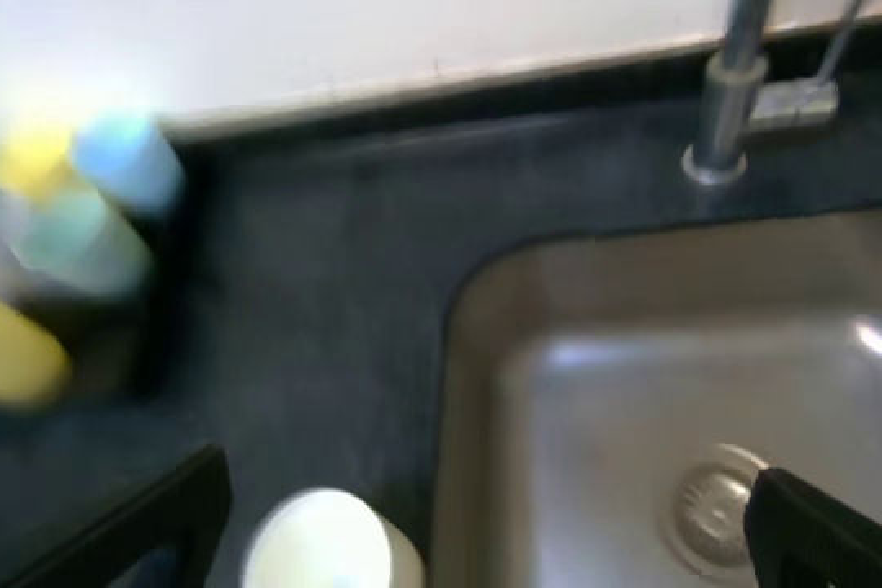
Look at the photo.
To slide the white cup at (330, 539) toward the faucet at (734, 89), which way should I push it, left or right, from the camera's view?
right
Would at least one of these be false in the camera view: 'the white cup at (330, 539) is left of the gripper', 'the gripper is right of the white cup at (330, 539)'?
no
